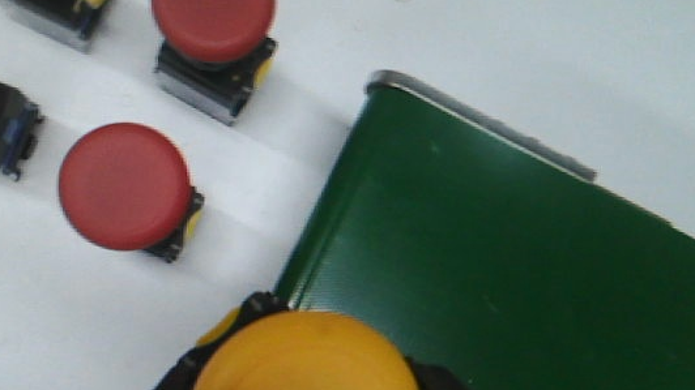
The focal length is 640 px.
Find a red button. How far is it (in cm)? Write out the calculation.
Pixel: (214, 20)
Edge pixels: (157, 20), (272, 20)
Apparent size = 272 - 157 = 115 px
Real size ~ 3.5 cm
Depth = focal length * real size / apparent size = 640 * 3.5 / 115 = 19.5 cm
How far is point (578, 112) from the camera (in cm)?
29.6
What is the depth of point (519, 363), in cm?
21.1
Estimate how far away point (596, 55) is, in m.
0.30
